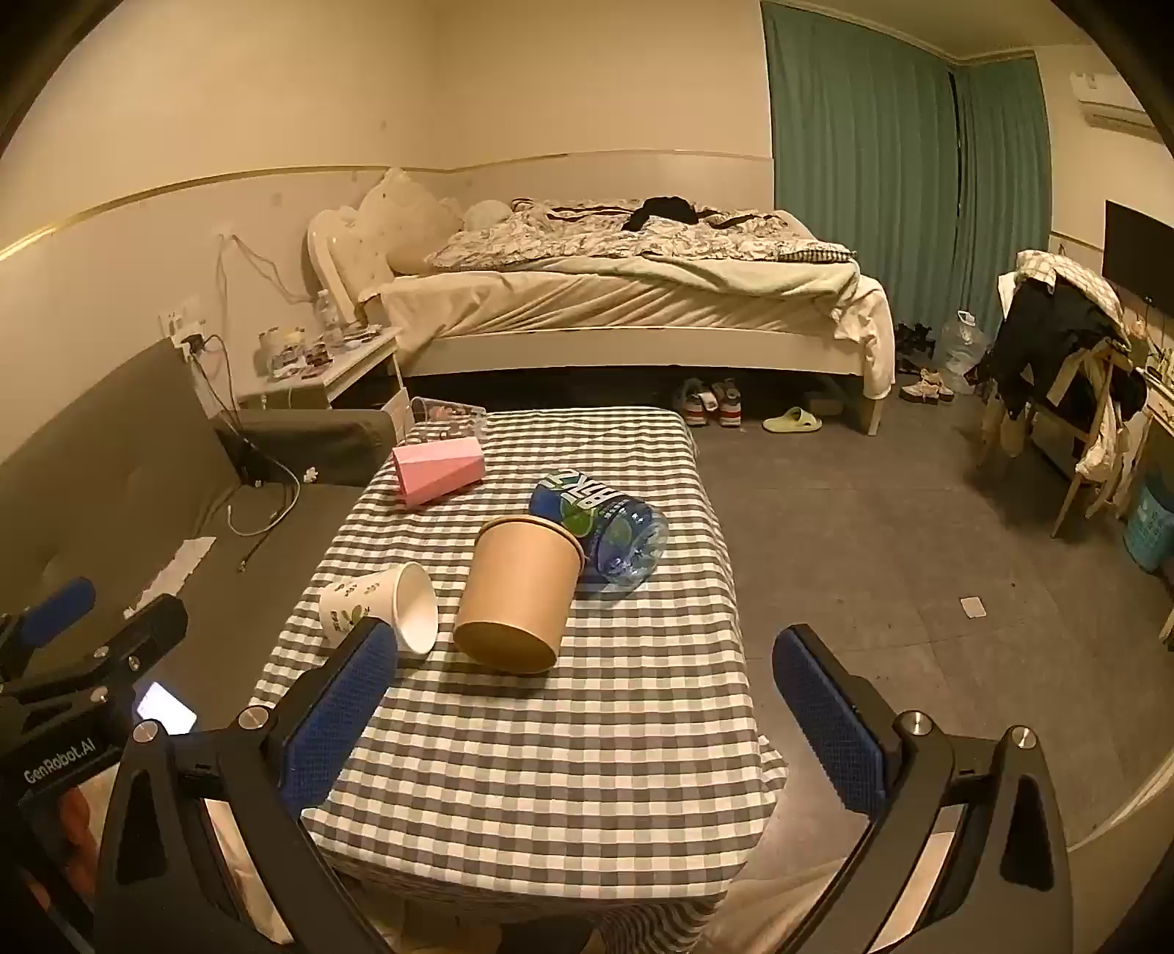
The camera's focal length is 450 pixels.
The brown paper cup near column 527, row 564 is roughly 7.2 cm across.
